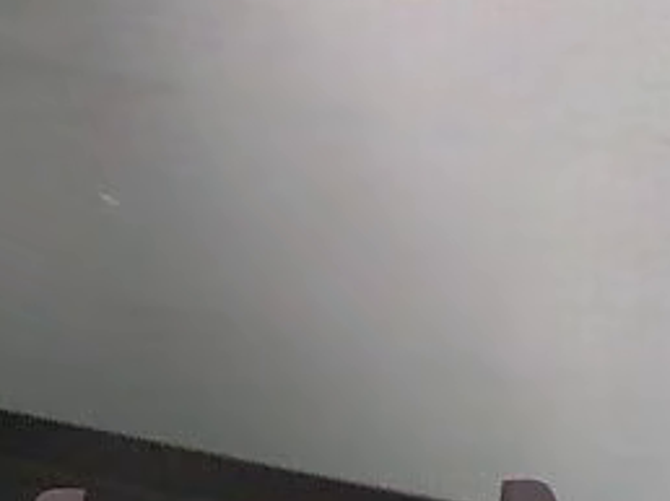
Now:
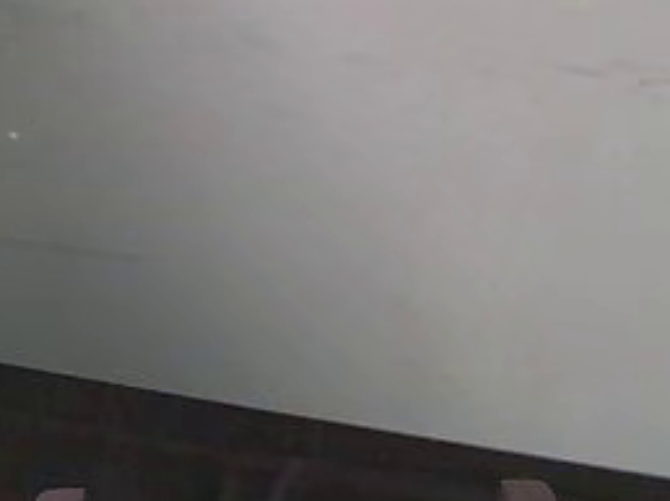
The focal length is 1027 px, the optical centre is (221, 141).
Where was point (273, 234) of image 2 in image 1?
[362, 301]
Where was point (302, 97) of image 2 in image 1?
[390, 166]
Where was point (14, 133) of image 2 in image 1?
[108, 198]
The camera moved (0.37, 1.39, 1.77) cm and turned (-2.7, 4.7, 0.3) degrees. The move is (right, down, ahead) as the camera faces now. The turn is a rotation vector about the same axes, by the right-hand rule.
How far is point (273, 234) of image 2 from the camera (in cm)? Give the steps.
Same point in image 1: (362, 301)
Lens distortion: small
Corrected for the turn = (362, 301) rotated by (2.7, -4.7, -0.3) degrees = (277, 250)
Disparity in y = 250 - 234 = 16 px
Pixels from centre = 250 - 141 = 109 px
Depth = (focal length * move down - pixels from centre * move ahead) / disparity = (1027 * 1.39 - 109 * 1.77) / 16 = (1427.53 - 192.93) / 16 = 1234.6 / 16 = 77.2 cm
